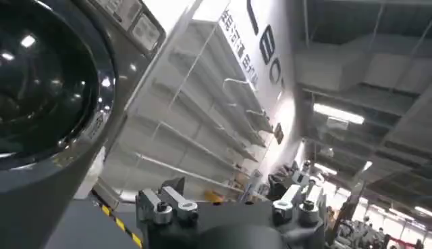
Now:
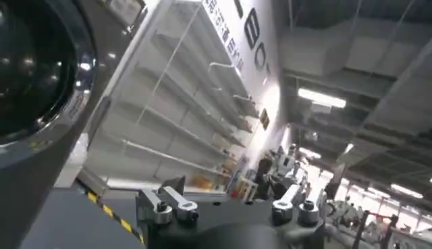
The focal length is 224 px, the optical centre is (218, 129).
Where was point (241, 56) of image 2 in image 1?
[256, 71]
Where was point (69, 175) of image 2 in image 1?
[86, 188]
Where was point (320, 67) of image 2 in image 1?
[337, 82]
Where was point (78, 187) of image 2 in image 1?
[93, 199]
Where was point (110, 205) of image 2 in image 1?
[122, 218]
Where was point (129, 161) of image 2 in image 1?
[142, 174]
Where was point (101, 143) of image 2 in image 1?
[117, 156]
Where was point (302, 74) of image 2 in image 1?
[318, 89]
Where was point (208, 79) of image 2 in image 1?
[222, 95]
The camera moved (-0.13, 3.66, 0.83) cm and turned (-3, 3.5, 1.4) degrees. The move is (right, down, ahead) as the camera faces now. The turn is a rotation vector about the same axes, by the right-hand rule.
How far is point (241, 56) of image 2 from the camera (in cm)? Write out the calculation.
Match in image 1: (256, 71)
Lens distortion: small
Corrected for the turn = (256, 71) rotated by (3, -3.5, -1.4) degrees = (241, 58)
Disparity in y = 58 - 56 = 2 px, too small to triangulate
Depth by eye ~ 365.5 cm
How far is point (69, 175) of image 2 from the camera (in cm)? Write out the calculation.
Match in image 1: (86, 188)
Lens distortion: small
Corrected for the turn = (86, 188) rotated by (3, -3.5, -1.4) degrees = (70, 181)
Disparity in y = 181 - 175 = 6 px, too small to triangulate
Depth by eye ~ 157.4 cm
